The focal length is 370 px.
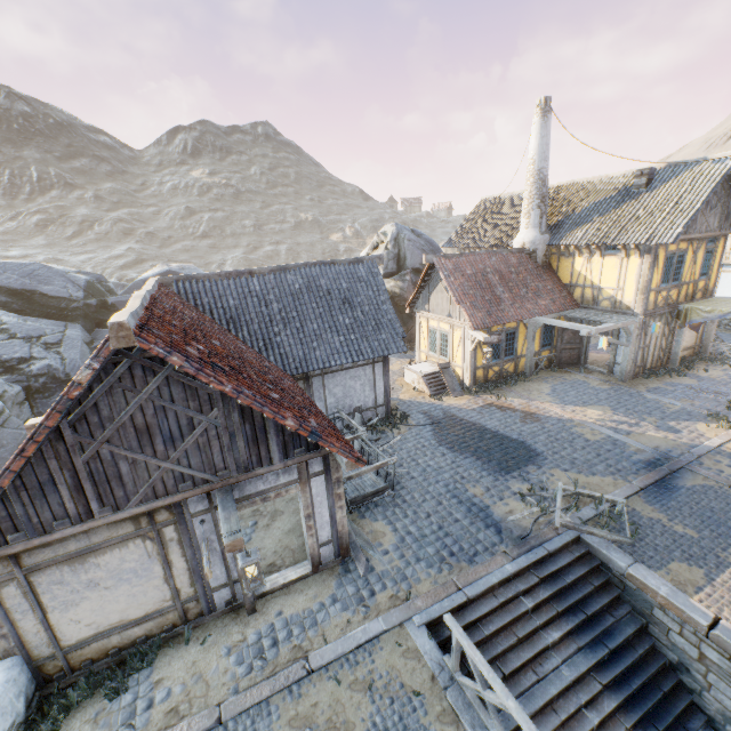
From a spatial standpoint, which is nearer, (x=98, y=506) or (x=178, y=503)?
(x=98, y=506)

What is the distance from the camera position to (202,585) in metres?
6.82

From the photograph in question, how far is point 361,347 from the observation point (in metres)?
12.3

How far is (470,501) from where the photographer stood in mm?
9727

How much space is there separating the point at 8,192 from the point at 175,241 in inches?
1298

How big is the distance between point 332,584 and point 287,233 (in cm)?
7199

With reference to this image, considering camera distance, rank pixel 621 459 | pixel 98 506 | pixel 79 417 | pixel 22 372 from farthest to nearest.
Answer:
pixel 22 372
pixel 621 459
pixel 98 506
pixel 79 417

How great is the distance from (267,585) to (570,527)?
6.93m

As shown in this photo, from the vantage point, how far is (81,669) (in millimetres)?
6273

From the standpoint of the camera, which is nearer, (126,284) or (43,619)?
(43,619)

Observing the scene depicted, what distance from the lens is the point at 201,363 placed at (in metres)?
5.15

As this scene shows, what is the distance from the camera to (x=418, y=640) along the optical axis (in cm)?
651

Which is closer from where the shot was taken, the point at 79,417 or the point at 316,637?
the point at 79,417

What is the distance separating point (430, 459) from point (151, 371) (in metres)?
8.70

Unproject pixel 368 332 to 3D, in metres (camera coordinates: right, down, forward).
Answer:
(0.10, -1.12, 12.61)

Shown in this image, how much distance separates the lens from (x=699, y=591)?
7.05m

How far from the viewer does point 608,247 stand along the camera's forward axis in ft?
52.1

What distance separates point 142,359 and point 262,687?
556 centimetres

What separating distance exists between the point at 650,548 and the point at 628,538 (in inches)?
20.0

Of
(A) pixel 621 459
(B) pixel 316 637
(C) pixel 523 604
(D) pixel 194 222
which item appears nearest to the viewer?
(B) pixel 316 637

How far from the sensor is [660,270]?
49.4ft

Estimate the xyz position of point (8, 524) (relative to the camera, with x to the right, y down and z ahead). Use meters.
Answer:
(-4.89, 2.18, 5.01)

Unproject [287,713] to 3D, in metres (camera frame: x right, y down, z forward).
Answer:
(-1.20, 5.35, 5.62)
